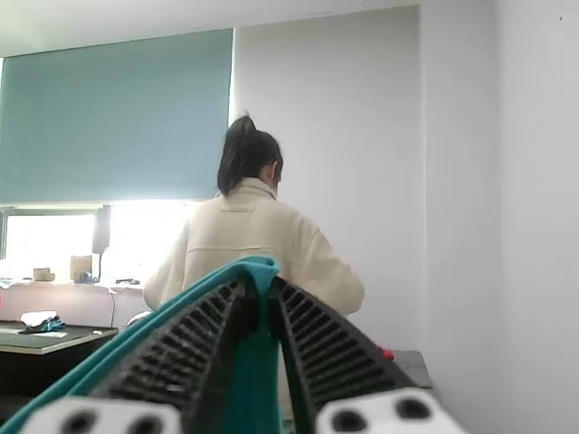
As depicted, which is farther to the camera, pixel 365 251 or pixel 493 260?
pixel 365 251

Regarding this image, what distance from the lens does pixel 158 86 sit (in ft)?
8.07

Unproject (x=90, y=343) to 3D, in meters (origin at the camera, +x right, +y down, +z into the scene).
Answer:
(-1.096, 0.734, 2.320)

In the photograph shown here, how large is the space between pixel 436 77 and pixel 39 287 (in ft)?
8.73

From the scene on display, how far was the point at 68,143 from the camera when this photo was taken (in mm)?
2626

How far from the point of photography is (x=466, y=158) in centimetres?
175.9

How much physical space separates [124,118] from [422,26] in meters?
1.75

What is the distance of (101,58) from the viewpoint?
8.581 ft

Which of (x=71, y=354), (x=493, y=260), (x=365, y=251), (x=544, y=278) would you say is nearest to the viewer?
(x=544, y=278)

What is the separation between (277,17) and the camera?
221.8cm

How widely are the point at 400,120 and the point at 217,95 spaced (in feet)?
3.38

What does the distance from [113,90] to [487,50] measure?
6.843ft

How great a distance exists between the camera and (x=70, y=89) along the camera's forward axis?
104.94 inches

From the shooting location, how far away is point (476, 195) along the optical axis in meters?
1.73

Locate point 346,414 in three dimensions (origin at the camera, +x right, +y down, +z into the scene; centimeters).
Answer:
(1.1, 3.6, 7.4)

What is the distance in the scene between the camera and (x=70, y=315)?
2610 mm

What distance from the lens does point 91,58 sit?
2.64 metres

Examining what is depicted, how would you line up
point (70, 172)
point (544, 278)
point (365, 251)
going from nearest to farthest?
point (544, 278)
point (365, 251)
point (70, 172)

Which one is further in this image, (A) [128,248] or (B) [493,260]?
(A) [128,248]

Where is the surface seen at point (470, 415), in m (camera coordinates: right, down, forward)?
(0.759, 0.830, 1.686)

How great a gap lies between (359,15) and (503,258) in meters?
1.34

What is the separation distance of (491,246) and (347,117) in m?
0.88

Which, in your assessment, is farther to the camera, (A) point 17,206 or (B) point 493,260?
(A) point 17,206
